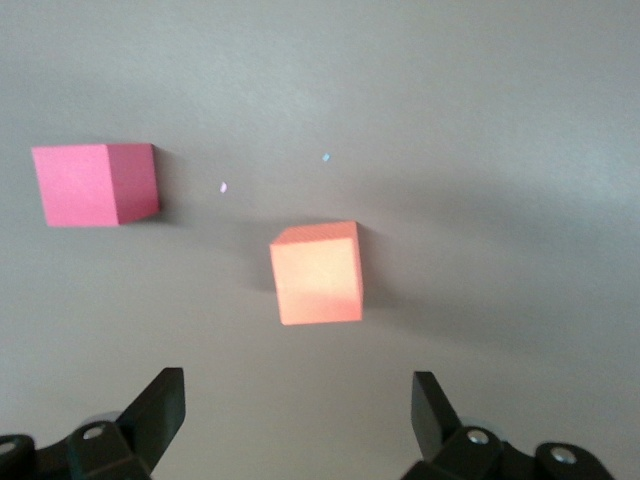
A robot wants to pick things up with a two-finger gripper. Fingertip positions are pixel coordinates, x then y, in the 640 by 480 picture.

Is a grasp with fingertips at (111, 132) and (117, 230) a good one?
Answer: Yes

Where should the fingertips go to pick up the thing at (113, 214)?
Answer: [[90, 135], [123, 229]]

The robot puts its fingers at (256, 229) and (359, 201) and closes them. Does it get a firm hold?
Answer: No

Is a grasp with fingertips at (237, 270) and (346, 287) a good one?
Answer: No

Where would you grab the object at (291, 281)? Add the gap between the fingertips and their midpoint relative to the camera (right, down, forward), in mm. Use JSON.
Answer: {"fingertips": [[271, 273], [373, 265]], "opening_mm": 81, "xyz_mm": [-1, 20, 307]}

